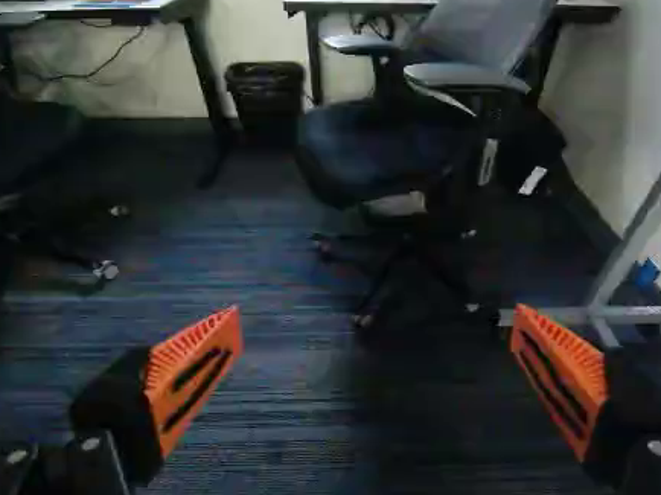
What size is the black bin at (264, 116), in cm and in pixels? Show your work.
Actual size ≈ 41.6 cm
Endpoints: (264, 63), (264, 146)
Apparent size = 146 − 63 = 83 px
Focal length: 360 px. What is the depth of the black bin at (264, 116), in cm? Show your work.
Distance = focal length × actual size ÷ apparent size = 360 × 41.6 ÷ 83 = 180.4 cm
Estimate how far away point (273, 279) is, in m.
1.286
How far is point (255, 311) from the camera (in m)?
1.182
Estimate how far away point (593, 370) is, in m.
0.132
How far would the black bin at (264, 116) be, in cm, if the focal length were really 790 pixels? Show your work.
Distance = focal length × actual size ÷ apparent size = 790 × 41.6 ÷ 83 = 396.0 cm
